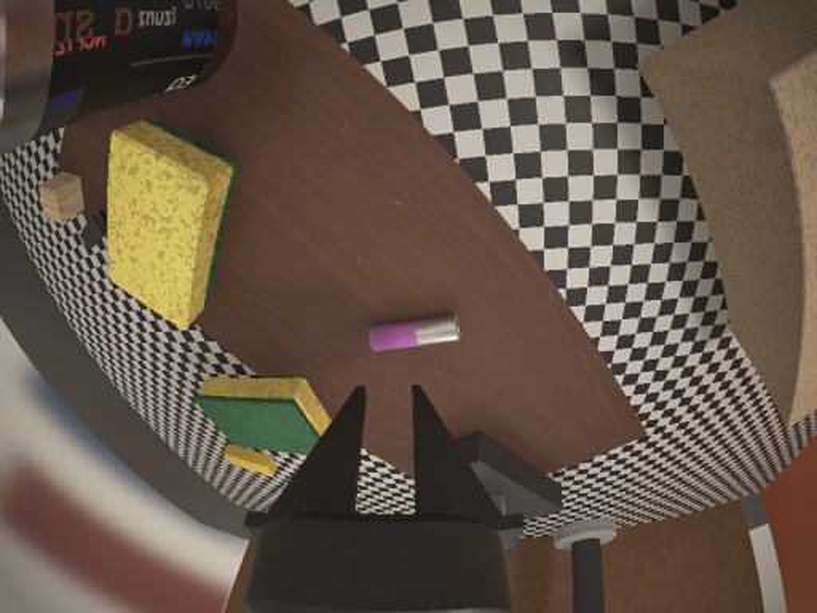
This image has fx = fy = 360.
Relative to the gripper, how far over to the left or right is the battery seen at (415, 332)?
Right 1.3 centimeters.
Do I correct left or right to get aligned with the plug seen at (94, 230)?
Left.
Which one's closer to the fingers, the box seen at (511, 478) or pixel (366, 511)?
The box seen at (511, 478).
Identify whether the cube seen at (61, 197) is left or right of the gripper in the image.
Left.
